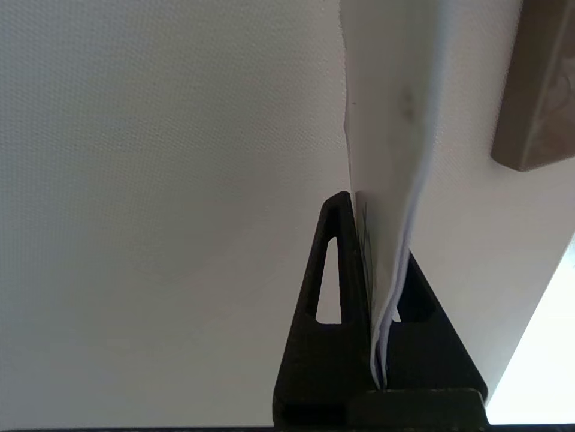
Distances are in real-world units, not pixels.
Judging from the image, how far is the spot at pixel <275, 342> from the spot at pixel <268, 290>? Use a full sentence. Measured in 3D, the distance from the spot at pixel <275, 342> to the spot at pixel <268, 290> is 5.7 centimeters.
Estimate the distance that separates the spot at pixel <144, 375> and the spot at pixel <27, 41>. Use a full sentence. From the spot at pixel <144, 375> to the spot at pixel <27, 41> it is 19.5 centimeters.
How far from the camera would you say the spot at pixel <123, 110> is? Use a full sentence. The depth of the spot at pixel <123, 110> is 13.8 centimeters.
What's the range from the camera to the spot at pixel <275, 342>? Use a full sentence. The distance from the camera to the spot at pixel <275, 342> is 25.9 centimeters.
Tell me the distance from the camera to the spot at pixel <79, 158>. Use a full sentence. The camera sees the spot at pixel <79, 158> at a depth of 14.4 centimeters.
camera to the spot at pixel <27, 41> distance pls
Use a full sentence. The spot at pixel <27, 41> is at a depth of 11.8 centimeters.
